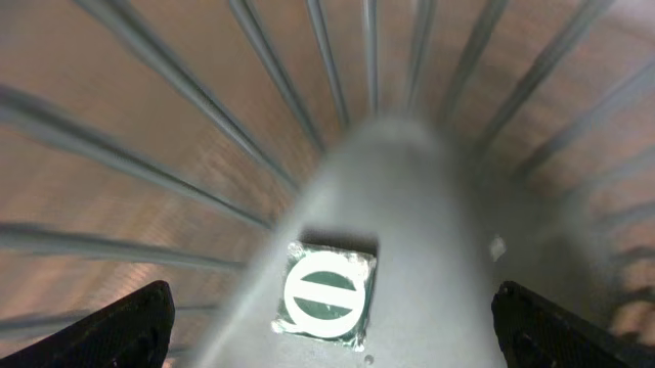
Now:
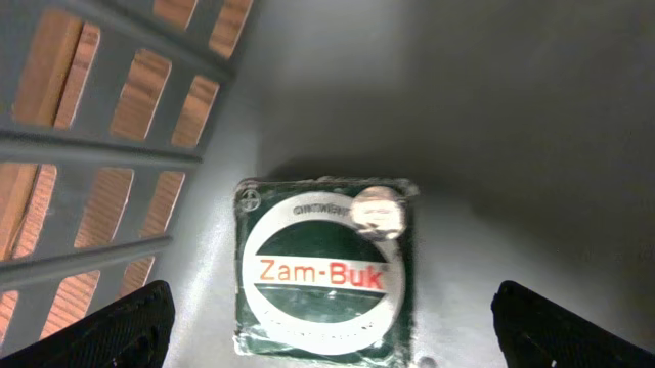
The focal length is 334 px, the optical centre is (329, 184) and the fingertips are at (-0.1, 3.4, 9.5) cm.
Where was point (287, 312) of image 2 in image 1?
[305, 311]
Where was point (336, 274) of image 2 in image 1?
[335, 291]
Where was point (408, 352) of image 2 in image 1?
[361, 339]
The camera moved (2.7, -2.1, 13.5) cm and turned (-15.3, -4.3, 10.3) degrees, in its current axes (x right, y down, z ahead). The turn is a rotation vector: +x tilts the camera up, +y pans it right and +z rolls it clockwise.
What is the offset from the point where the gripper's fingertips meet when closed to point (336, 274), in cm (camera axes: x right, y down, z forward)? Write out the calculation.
In image 1: (335, 291)
Lens distortion: small
With the camera's turn undone = (335, 291) rotated by (15.3, 4.3, -10.3) degrees = (370, 194)
Parallax in y = 194 - 274 = -80 px
Pixels from centre = 194 - 184 = 10 px
Depth = (focal length * move down - pixels from centre * move ahead) / parallax = (334 * (-2.1) - 10 * 13.5) / (-80) = (-701.4 - 135) / (-80) = -836.4 / (-80) = 10.5 cm
Right of the camera = (x - centre x) * depth / focal length = (336 - 329) * 10.5 / 334 = 0.2 cm
Down from the camera = (y - centre y) * depth / focal length = (274 - 184) * 10.5 / 334 = 2.8 cm
Offset = (right, down, depth) - fingertips = (0.2, 2.8, 10.5) - (-0.1, 3.4, 9.5) = (0.3, -0.6, 1.0) cm
Between the fingers? maybe
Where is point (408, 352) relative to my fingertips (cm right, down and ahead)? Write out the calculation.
In image 1: (361, 339)
Lens distortion: small
With the camera's turn undone = (361, 339) rotated by (15.3, 4.3, -10.3) degrees = (401, 232)
Parallax in y = 232 - 352 = -120 px
Pixels from centre = 232 - 184 = 48 px
Depth = (focal length * move down - pixels from centre * move ahead) / parallax = (334 * (-2.1) - 48 * 13.5) / (-120) = (-701.4 - 648) / (-120) = -1349.4 / (-120) = 11.2 cm
Right of the camera = (x - centre x) * depth / focal length = (408 - 329) * 11.2 / 334 = 2.6 cm
Down from the camera = (y - centre y) * depth / focal length = (352 - 184) * 11.2 / 334 = 5.6 cm
Offset = (right, down, depth) - fingertips = (2.6, 5.6, 11.2) - (-0.1, 3.4, 9.5) = (2.7, 2.2, 1.7) cm
Between the fingers? no
